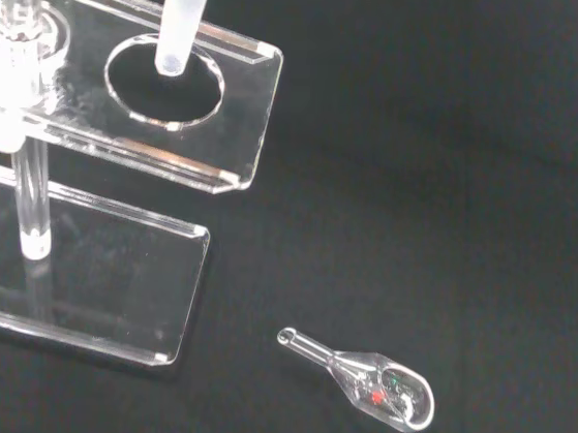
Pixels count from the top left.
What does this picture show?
It shows a clear plastic stand with a round hole in its upper plate, and a small transparent flask-like object lying on a dark surface.
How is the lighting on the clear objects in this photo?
Bright, with strong glare at the upper left
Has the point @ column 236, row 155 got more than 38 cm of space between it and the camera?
no
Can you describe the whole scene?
A transparent stand with an upper plate and a lower plate sits at the left on a black surface. A pale, translucent tip hangs in from the top edge over the round hole in the upper plate. Toward the bottom right, a small clear vessel with a narrow neck lies on its side, with small red and green marks visible on it.
